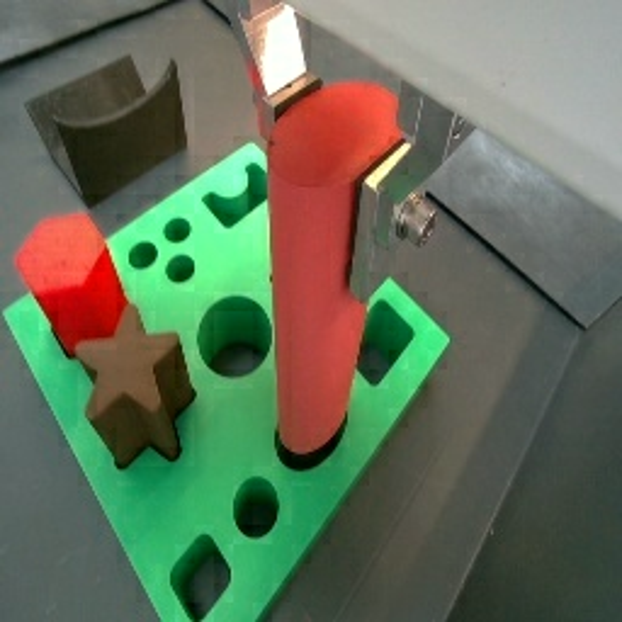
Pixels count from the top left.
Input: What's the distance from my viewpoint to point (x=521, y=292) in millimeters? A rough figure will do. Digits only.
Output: 380
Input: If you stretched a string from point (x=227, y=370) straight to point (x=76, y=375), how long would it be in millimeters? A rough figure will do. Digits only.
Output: 107
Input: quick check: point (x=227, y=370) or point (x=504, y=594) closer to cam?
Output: point (x=504, y=594)
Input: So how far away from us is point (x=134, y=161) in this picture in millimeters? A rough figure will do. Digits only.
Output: 393
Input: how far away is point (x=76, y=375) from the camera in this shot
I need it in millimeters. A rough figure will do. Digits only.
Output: 248
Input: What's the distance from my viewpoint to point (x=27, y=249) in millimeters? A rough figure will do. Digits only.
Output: 226
